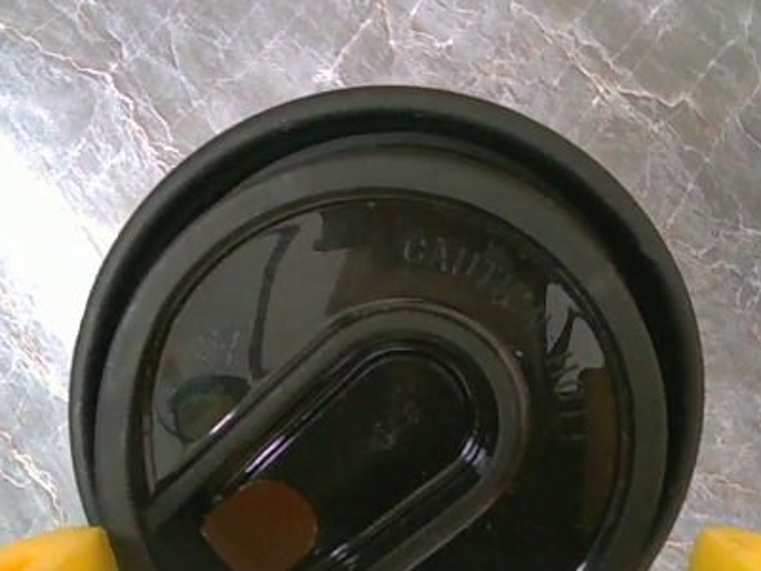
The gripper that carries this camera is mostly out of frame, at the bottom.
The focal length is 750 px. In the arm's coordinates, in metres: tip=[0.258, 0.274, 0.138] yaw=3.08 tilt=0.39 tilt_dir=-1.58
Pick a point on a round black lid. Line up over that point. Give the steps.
Round black lid: pixel (385, 383)
Going straight down, the gripper lands at: (403, 556)
Gap right in the image ≈ -0.001 m
Gap up in the image ≈ 0.022 m
Image right, in the arm's axes = (cos(yaw), sin(yaw)) = (cos(3.08), sin(3.08)) = (-0.998, 0.062)
Image up, in the arm's axes = (-sin(yaw), cos(yaw)) = (-0.062, -0.998)
Move = gap right × image right + gap up × image up = -0.001 × (-0.998, 0.062) + 0.022 × (-0.062, -0.998) = (0.000, -0.022) m
Goal = tip + move = (0.258, 0.274) + (0.000, -0.022) = (0.258, 0.252) m
Distance to move = √(0.000² + (-0.022)²) = 0.022 m
Lined up to begin with (within 0.02 m)? 0.022 ≥ 0.02, so no
